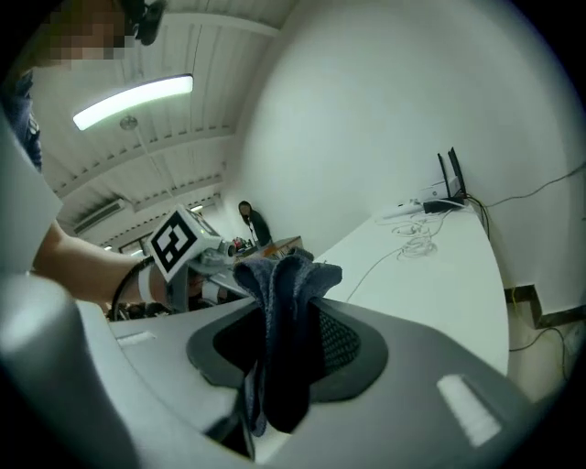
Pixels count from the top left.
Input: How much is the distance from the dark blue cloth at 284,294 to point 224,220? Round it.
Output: Roughly 190 inches.
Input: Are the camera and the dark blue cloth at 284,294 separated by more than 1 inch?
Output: Yes.
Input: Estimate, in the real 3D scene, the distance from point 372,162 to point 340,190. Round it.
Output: Roughly 13 inches.
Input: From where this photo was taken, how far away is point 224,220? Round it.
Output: Roughly 171 inches.
